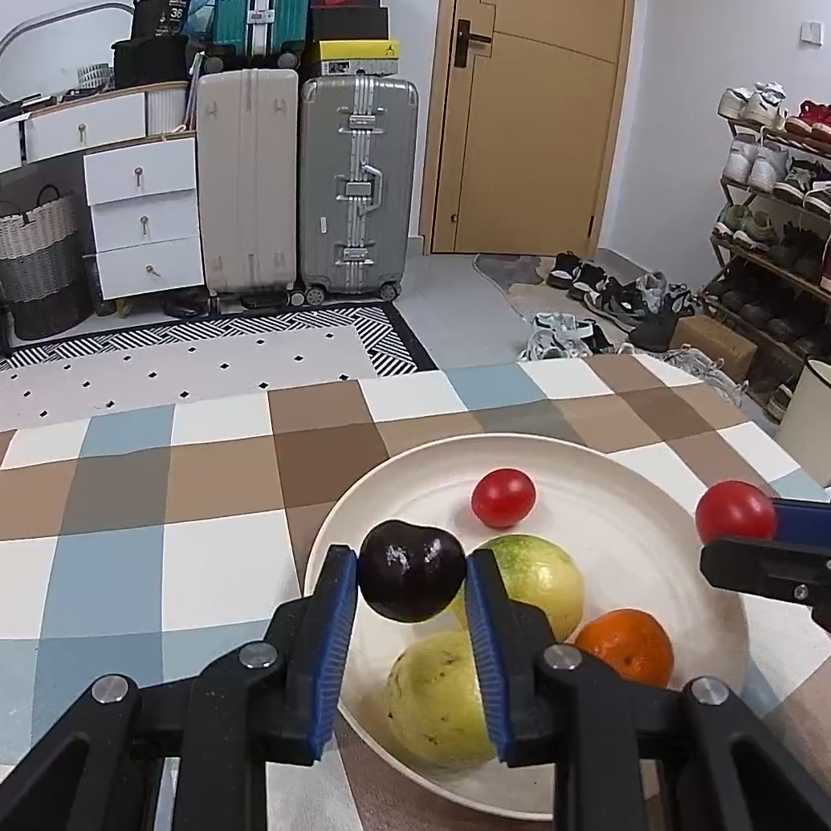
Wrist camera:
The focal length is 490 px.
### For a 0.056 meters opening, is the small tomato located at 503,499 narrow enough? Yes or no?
yes

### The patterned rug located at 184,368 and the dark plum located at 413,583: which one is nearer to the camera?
the dark plum

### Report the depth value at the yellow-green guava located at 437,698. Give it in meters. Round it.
0.13 meters

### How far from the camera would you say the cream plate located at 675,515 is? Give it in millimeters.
230 millimeters

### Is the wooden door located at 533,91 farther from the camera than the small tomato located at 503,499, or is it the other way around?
the wooden door

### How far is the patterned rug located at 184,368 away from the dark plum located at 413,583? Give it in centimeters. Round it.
123 centimeters

